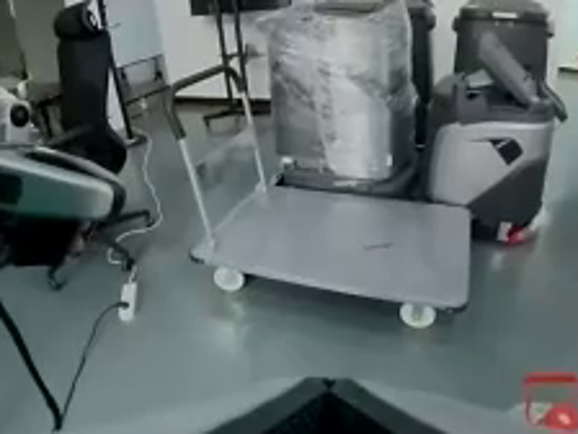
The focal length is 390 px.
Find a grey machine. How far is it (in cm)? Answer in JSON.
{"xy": [496, 114], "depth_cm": 152.9}
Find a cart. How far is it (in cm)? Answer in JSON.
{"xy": [398, 251], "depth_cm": 150.2}
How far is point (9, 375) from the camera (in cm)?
116.8
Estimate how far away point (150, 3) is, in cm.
418.7
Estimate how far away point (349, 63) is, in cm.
172.0
